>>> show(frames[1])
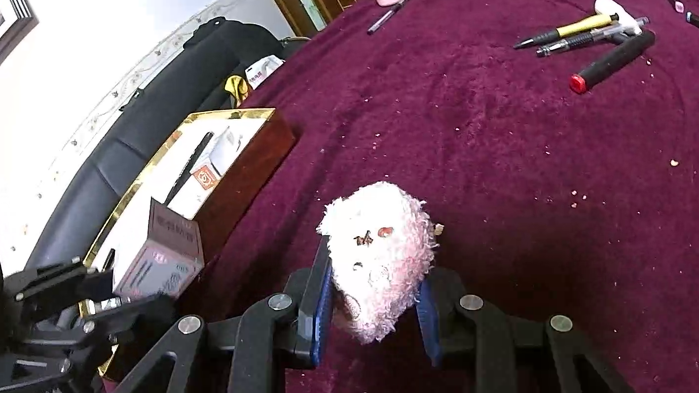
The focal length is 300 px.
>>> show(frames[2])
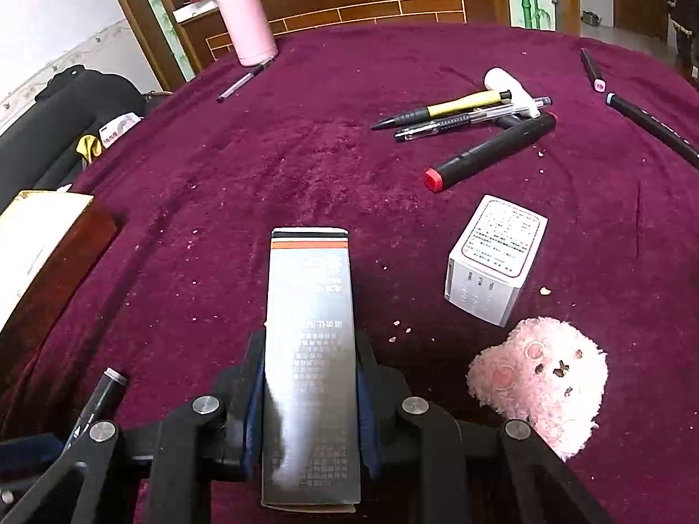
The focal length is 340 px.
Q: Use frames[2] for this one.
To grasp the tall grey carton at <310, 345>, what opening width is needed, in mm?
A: 27 millimeters
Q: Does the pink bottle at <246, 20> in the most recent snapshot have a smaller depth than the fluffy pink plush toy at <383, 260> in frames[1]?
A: nope
